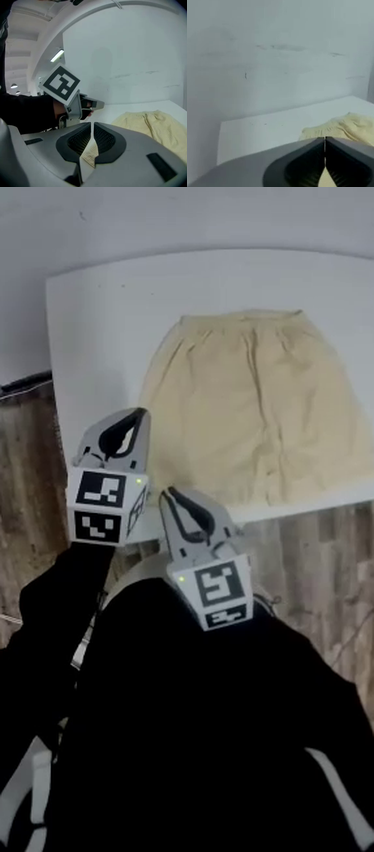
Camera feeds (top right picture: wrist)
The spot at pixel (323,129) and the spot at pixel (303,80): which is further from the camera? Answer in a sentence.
The farther one is the spot at pixel (303,80).
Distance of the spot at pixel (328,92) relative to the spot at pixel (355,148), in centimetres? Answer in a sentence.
They're about 56.3cm apart.
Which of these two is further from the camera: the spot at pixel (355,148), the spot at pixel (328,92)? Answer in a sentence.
The spot at pixel (328,92) is deeper.
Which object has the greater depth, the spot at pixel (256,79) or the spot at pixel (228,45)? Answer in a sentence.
The spot at pixel (256,79) is the more distant one.
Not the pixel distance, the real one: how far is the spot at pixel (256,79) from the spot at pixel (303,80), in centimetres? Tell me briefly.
Best guess: 21.6cm.
